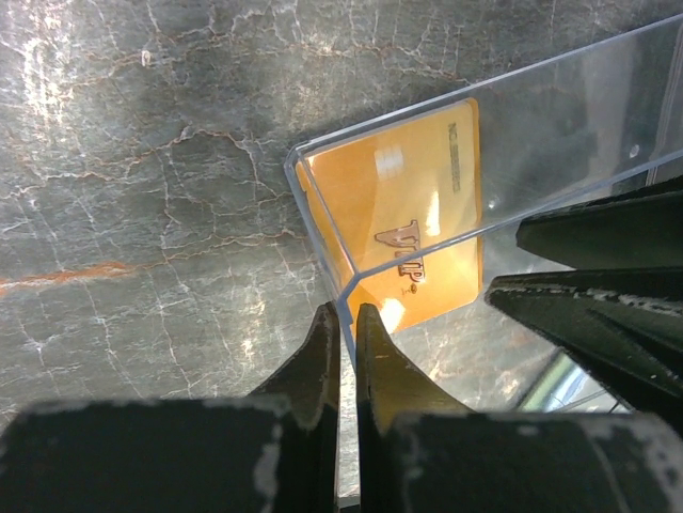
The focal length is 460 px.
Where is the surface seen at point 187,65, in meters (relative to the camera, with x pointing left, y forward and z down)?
(0.038, 0.115, -0.047)

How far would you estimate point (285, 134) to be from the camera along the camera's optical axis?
0.133m

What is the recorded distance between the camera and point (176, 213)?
0.138 m

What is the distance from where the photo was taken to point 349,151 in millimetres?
141

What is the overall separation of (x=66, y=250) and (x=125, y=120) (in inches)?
1.74

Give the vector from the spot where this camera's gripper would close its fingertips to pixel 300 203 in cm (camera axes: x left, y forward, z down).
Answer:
(1.6, -0.1, -3.6)

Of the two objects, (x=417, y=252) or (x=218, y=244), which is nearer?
(x=218, y=244)

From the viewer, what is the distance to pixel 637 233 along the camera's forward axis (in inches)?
5.68

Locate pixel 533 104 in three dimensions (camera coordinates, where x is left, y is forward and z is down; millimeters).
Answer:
(-64, 152, -51)

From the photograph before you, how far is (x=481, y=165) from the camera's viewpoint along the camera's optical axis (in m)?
0.159

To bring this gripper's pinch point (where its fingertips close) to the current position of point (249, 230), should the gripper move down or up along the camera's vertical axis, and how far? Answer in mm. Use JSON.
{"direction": "up", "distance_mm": 27}

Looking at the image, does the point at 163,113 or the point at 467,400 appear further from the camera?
the point at 467,400

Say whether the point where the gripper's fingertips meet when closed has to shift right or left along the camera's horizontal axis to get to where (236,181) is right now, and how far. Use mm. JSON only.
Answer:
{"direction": "left", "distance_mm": 34}

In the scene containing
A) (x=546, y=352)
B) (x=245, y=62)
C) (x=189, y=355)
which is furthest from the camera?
(x=546, y=352)

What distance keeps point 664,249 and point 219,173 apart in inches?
5.52

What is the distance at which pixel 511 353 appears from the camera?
0.242m

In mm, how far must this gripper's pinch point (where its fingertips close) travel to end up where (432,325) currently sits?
70

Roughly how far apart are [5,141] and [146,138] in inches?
1.25

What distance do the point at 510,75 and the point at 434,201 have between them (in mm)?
46

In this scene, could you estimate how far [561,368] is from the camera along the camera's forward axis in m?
0.262

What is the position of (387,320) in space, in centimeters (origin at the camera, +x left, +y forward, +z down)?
(-1.9, 18.7, 2.6)

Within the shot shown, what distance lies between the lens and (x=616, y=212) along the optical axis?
0.144m

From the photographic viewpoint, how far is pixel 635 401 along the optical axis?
0.138 m

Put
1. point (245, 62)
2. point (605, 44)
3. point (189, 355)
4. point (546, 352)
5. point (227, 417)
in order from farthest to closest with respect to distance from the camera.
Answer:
point (546, 352) > point (189, 355) > point (605, 44) > point (245, 62) > point (227, 417)

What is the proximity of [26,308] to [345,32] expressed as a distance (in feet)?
0.407

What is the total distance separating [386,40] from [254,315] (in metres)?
0.103

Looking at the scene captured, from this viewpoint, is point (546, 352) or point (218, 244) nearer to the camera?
point (218, 244)
